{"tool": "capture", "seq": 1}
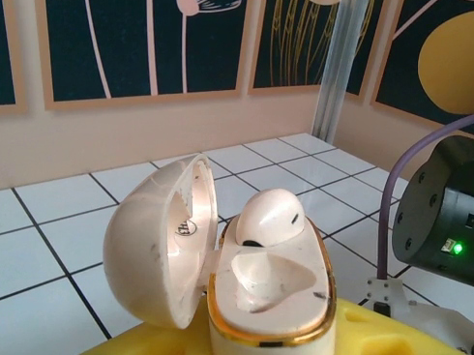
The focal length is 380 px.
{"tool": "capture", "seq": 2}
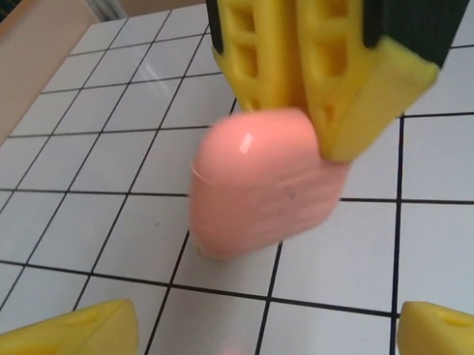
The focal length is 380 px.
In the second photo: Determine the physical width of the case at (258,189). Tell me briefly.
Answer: About 3.9 cm, judging by the image.
